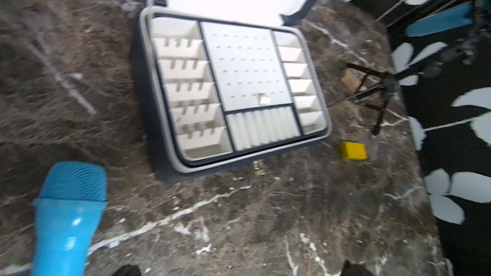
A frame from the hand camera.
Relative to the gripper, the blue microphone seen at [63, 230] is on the left.
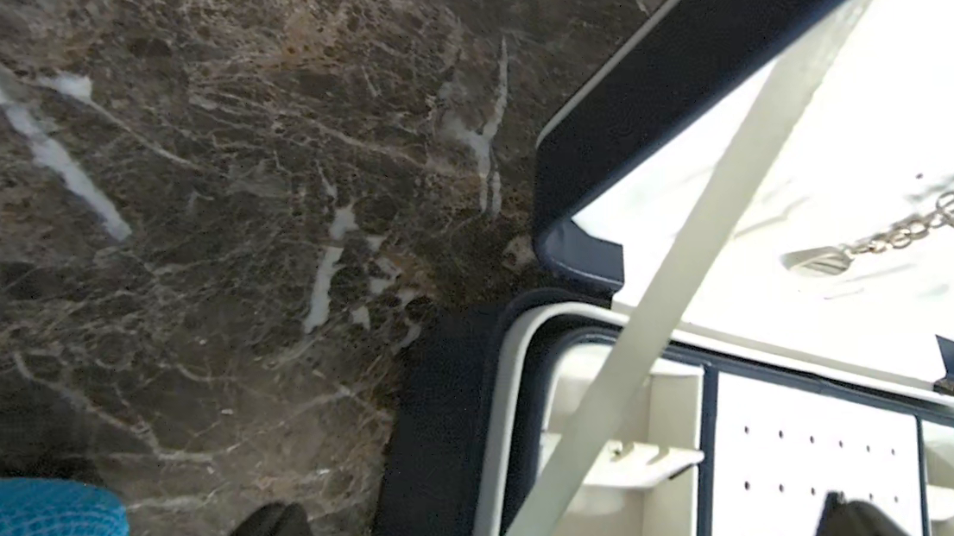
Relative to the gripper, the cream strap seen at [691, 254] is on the right.
